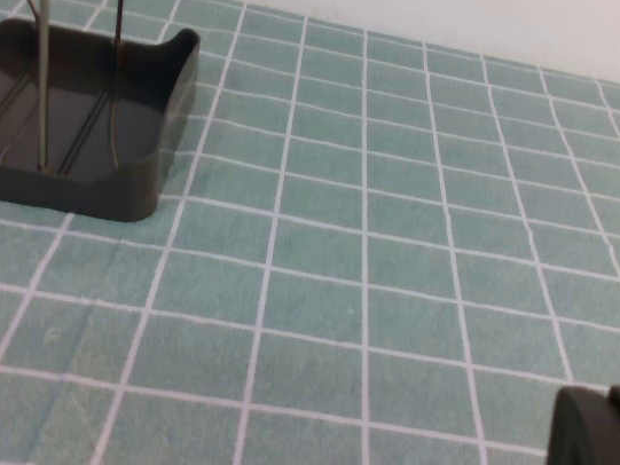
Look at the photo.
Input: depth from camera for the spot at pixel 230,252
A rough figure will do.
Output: 13 in, roughly.
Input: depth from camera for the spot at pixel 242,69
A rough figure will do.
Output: 18 in, roughly.
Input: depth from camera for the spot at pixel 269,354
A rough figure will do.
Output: 11 in, roughly.
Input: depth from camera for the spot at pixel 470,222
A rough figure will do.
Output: 15 in, roughly.
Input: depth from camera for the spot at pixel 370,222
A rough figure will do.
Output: 14 in, roughly.
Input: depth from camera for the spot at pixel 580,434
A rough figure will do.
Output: 4 in, roughly.
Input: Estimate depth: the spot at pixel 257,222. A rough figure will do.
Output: Approximately 14 in.
